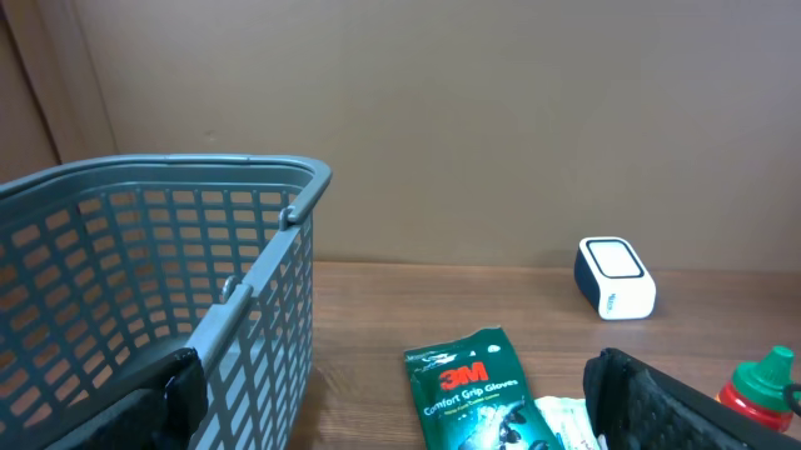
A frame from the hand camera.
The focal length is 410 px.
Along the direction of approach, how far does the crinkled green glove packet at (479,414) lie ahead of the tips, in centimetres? 23.1 cm
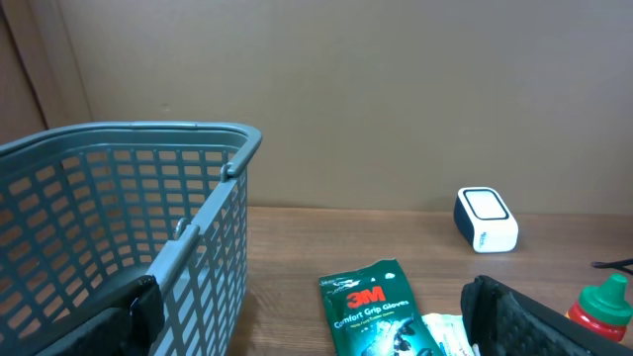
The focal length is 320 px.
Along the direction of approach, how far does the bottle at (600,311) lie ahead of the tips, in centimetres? 15.7 cm
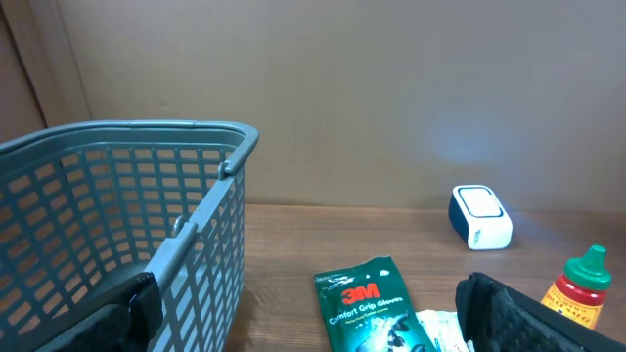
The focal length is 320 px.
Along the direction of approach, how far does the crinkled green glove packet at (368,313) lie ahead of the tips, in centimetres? 24.9 cm
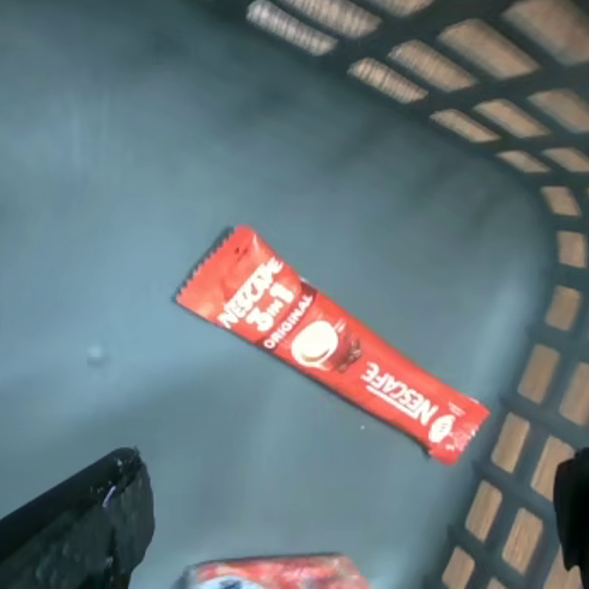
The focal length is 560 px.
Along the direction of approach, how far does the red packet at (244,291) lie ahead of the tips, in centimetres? 9.9 cm
